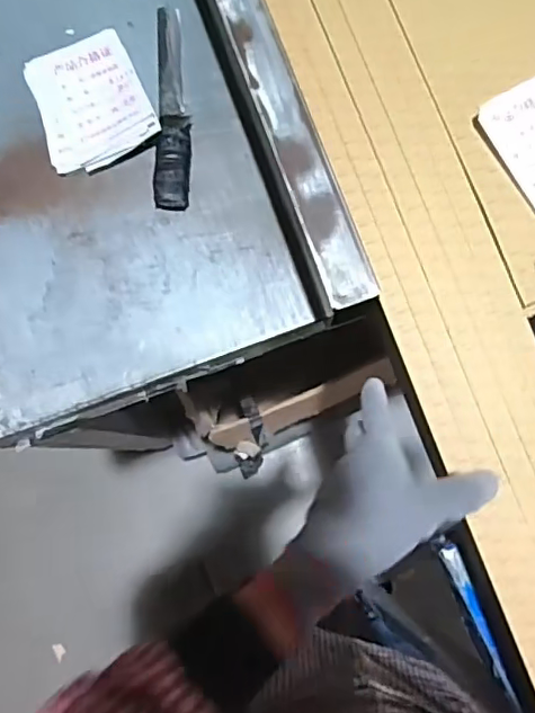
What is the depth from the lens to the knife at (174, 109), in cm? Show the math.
Opposite edges: (176, 9), (171, 211)
Actual size parallel to the image plane ~ 18.3 cm
Apparent size = sqrt((176 - 171)**2 + (211 - 9)**2) = 202 px
Focal length ~ 630 px
Depth = focal length * actual size / apparent size = 630 * 18.3 / 202 = 57.1 cm
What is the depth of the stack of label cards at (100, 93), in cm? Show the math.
Opposite edges: (64, 47), (112, 164)
Actual size parallel to the image plane ~ 11.5 cm
Apparent size = sqrt((112 - 64)**2 + (164 - 47)**2) = 126 px
Depth = focal length * actual size / apparent size = 630 * 11.5 / 126 = 57.5 cm
